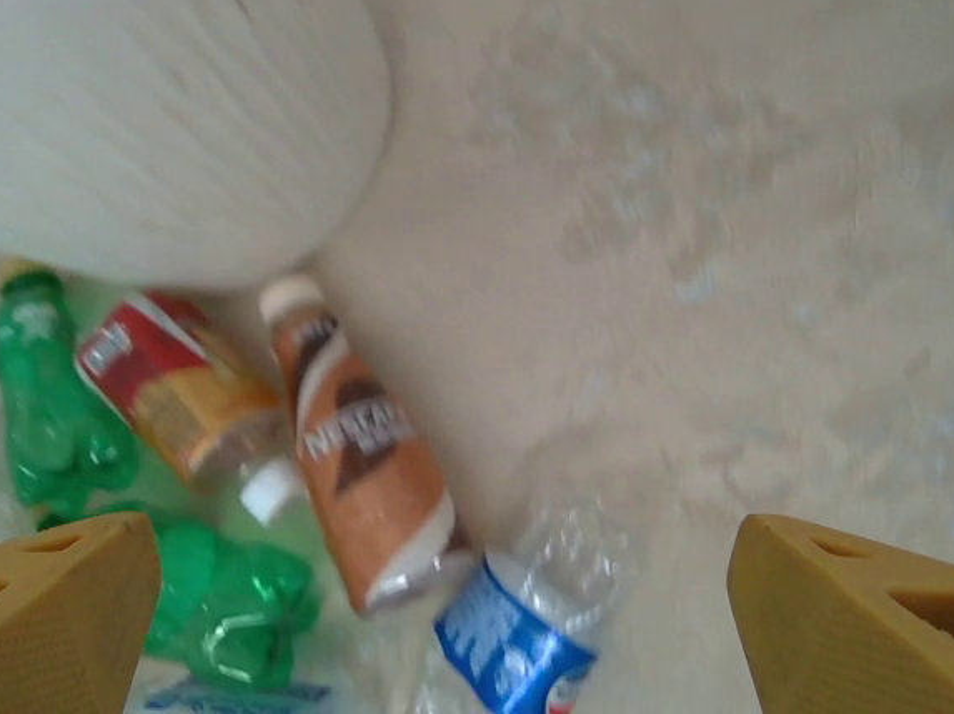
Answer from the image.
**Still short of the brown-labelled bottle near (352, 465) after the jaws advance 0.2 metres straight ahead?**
No

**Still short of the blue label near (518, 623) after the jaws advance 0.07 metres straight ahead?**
Yes

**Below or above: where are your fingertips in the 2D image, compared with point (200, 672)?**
Above

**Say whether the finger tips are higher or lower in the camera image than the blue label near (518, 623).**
Higher

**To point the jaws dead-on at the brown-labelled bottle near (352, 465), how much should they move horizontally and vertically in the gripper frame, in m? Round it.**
left by 0.04; down by 0.11

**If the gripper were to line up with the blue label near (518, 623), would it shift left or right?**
right

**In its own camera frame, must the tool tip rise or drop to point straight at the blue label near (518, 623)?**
down

